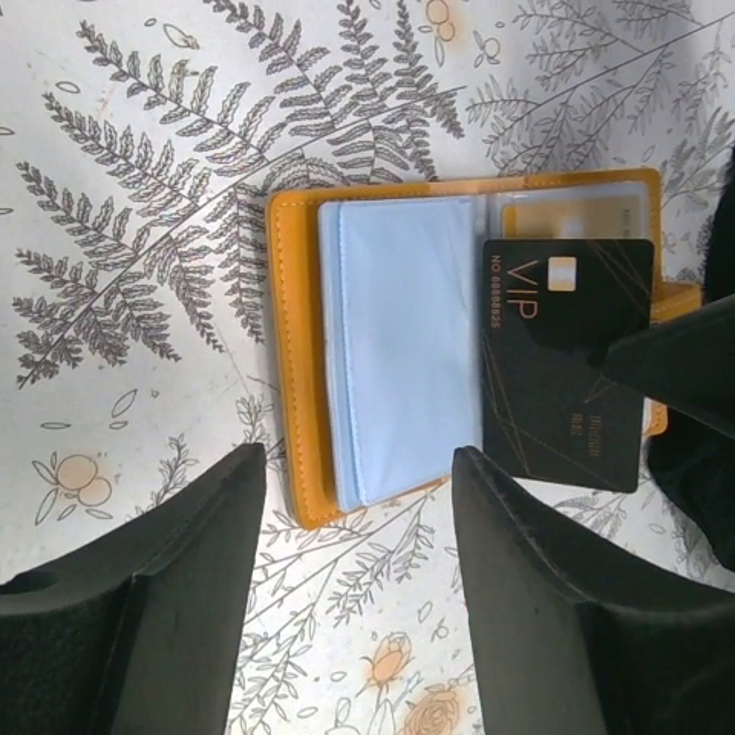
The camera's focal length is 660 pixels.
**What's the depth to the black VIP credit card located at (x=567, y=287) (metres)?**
Approx. 0.210 m.

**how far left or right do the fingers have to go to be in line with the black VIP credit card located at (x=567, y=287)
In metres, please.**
0.065 m to the right.

